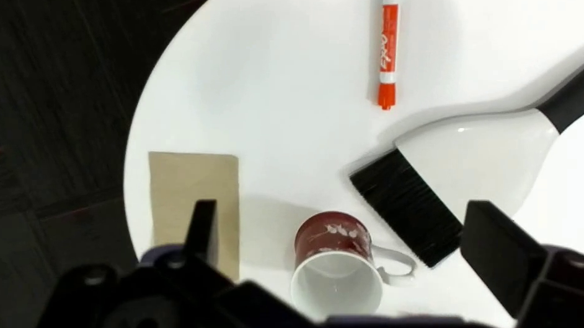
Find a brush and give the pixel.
(473, 164)
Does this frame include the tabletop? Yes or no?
Yes
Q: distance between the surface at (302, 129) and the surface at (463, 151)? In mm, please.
166 mm
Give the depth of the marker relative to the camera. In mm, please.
459 mm
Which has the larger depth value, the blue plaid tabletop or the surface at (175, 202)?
No blue plaid tabletop in this image
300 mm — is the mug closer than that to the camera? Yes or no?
No
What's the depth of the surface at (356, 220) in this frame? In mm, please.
528 mm
